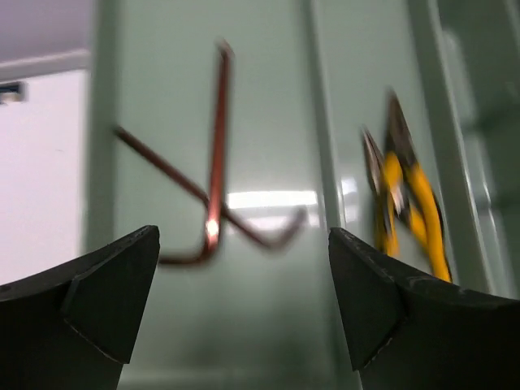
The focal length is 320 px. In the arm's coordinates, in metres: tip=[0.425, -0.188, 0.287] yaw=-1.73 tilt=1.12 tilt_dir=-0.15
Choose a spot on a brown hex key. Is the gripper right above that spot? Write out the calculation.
Brown hex key: pixel (217, 209)
Going straight down, the gripper lands at: (248, 247)
Error right in the picture ≈ -0.023 m
Error up in the picture ≈ 0.027 m
Picture right, in the arm's axes = (cos(yaw), sin(yaw)) = (cos(-1.73), sin(-1.73)) = (-0.159, -0.987)
Picture up, in the arm's axes = (-sin(yaw), cos(yaw)) = (0.987, -0.159)
Move = error right · picture right + error up · picture up = -0.023 · (-0.159, -0.987) + 0.027 · (0.987, -0.159) = (0.030, 0.018) m
New position = tip + move = (0.425, -0.188) + (0.030, 0.018) = (0.455, -0.170) m
Length of the move = √(0.030² + 0.018²) = 0.035 m
Lined up (within 0.02 m)? 0.035 ≥ 0.02, so no
